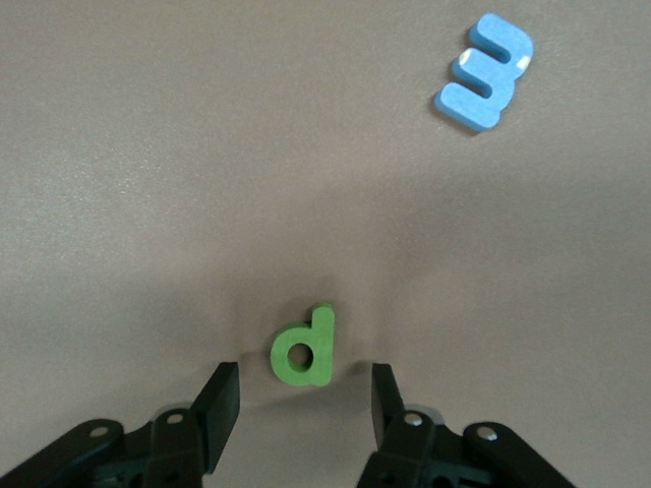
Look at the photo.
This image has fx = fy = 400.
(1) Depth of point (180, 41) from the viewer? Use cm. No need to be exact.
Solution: about 14 cm
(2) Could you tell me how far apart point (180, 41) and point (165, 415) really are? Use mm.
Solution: about 130 mm
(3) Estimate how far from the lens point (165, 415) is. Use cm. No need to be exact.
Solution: about 12 cm
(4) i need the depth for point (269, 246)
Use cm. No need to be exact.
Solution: about 16 cm
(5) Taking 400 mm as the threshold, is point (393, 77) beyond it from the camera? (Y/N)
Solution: N
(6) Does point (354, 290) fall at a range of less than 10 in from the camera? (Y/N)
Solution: Y
